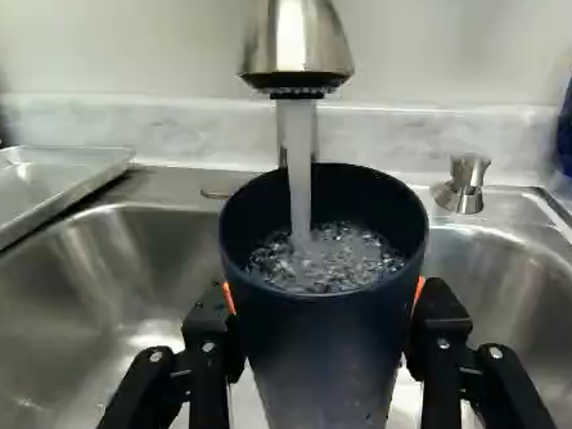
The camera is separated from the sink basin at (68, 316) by 38.9 centimeters.
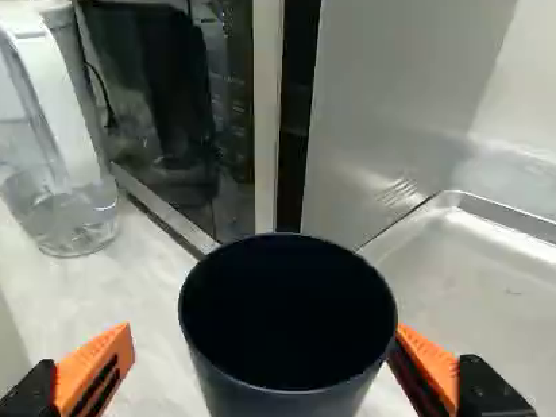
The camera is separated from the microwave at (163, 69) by 28.5 centimeters.
